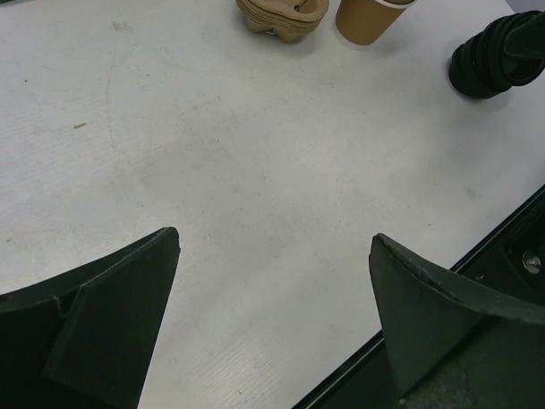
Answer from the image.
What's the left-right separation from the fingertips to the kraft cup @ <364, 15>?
Something like 3.9 in right.
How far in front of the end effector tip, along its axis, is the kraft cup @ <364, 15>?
That'd be 14.6 in.
